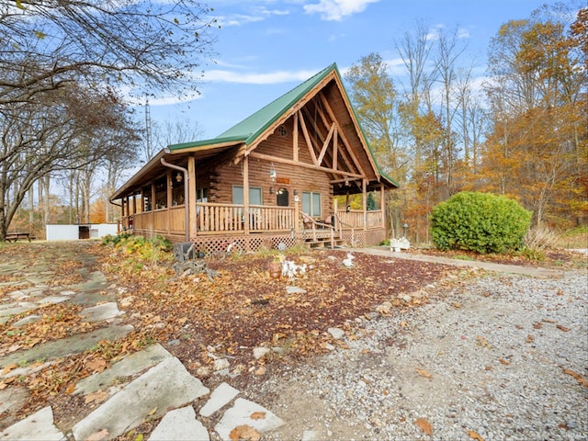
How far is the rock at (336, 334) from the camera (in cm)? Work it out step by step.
Endpoints: (327, 331), (344, 331)
Actual size ≈ 20.8 cm
Size in the image = 344 - 327 = 17 px
Focal length ≈ 270 px
Distance = focal length * actual size / size in the image = 270 * 20.8 / 17 = 330.4 cm
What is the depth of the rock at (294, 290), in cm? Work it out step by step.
Endpoints: (286, 290), (305, 290)
Actual size ≈ 34.4 cm
Size in the image = 305 - 286 = 19 px
Distance = focal length * actual size / size in the image = 270 * 34.4 / 19 = 488.8 cm
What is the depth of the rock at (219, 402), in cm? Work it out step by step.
Endpoints: (231, 386), (202, 416)
Actual size ≈ 33.8 cm
Size in the image = sqrt((231 - 202)^2 + (416 - 386)^2) = 42 px
Distance = focal length * actual size / size in the image = 270 * 33.8 / 42 = 217.3 cm
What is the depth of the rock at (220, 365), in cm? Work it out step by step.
Endpoints: (213, 364), (229, 364)
Actual size ≈ 16.1 cm
Size in the image = 229 - 213 = 16 px
Distance = focal length * actual size / size in the image = 270 * 16.1 / 16 = 271.7 cm
